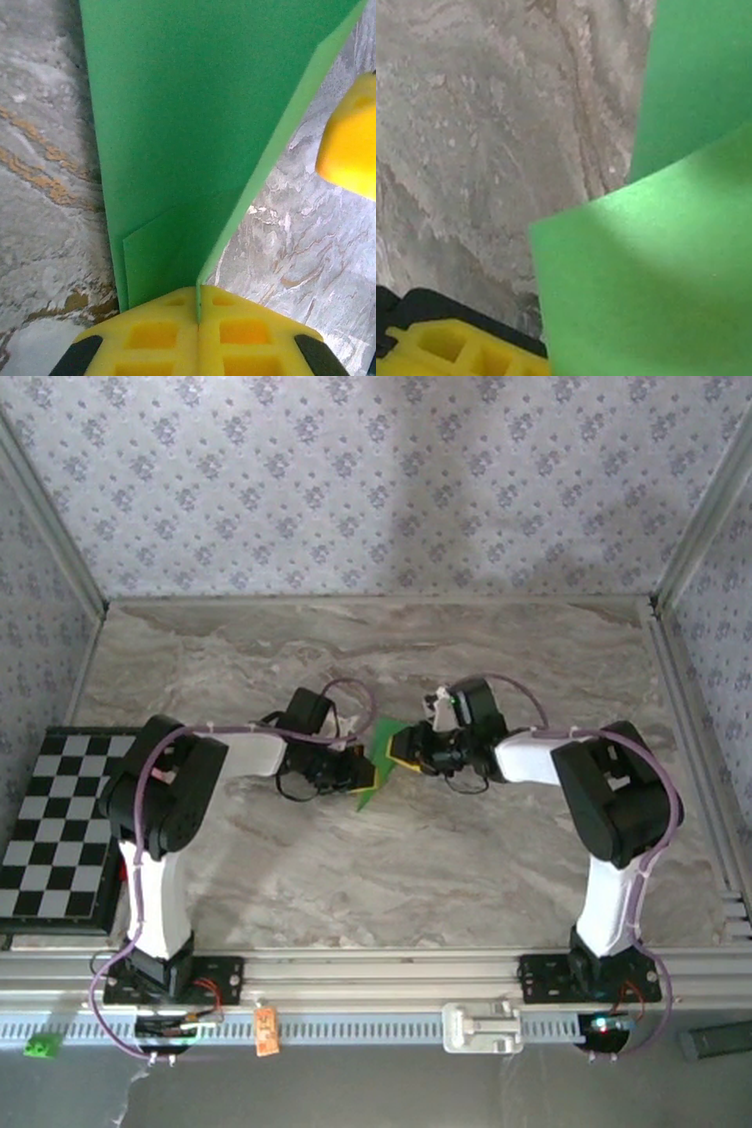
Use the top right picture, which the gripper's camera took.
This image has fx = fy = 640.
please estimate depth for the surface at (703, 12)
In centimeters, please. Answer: 12.0 centimeters
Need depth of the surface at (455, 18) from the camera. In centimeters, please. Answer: 20.9 centimeters
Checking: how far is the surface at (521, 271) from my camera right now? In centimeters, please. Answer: 18.4 centimeters
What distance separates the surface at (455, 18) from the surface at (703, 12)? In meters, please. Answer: 0.110 meters
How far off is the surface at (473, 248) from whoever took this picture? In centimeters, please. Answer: 20.8 centimeters
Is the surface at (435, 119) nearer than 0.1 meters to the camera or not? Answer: No
